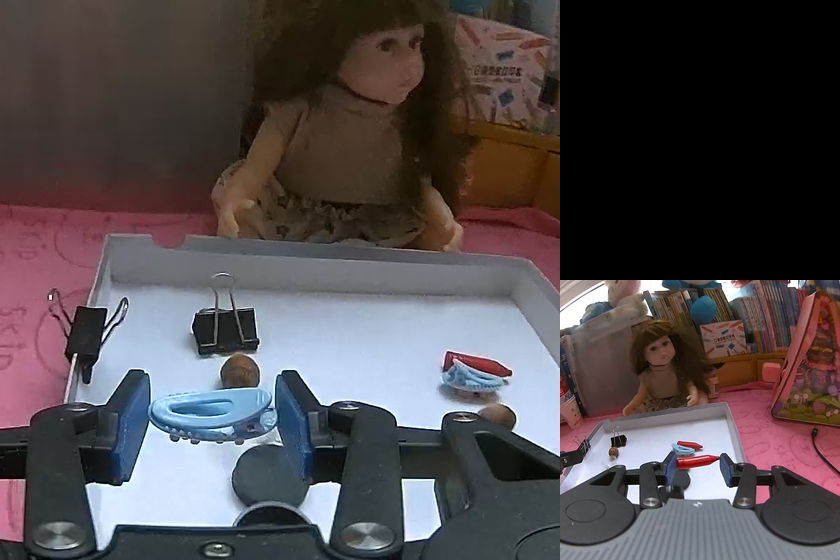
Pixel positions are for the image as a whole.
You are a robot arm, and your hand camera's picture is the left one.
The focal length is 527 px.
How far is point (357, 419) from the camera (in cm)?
9.7
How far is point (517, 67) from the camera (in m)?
0.420
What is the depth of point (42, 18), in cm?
36.7
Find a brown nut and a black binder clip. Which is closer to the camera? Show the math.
Brown nut: pixel (238, 373), depth ≈ 25.0 cm
Black binder clip: pixel (226, 330), depth ≈ 28.3 cm
Compare the depths: 25.0 < 28.3
Closer: brown nut
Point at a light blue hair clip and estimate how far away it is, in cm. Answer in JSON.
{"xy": [209, 413], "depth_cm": 15.1}
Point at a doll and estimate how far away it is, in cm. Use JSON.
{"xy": [360, 144], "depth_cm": 35.8}
